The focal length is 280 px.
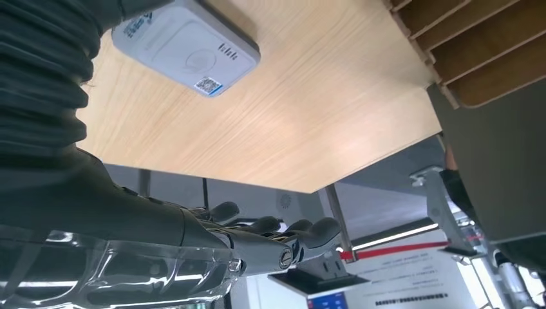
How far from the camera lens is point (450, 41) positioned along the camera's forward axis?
216 millimetres

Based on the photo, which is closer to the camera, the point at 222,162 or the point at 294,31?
the point at 294,31

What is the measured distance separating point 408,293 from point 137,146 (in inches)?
272.61

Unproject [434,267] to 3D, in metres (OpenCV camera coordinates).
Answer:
(3.477, 2.358, 5.916)

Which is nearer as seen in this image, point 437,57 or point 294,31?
point 437,57

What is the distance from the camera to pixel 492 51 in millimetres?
196

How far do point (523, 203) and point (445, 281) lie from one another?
22.537 ft

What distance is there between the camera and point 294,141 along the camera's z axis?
0.53 metres

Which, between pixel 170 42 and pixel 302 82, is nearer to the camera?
pixel 170 42

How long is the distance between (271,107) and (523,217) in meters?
0.32

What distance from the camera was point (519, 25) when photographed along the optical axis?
18.9 cm

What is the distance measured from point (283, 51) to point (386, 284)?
275.39 inches

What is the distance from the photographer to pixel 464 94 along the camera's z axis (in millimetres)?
225

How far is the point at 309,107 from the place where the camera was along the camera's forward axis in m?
0.44

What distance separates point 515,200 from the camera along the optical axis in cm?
27.4

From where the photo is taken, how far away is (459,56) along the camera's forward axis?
0.21 metres

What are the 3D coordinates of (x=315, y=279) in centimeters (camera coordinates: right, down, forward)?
(21.0, 60.3, 136.8)
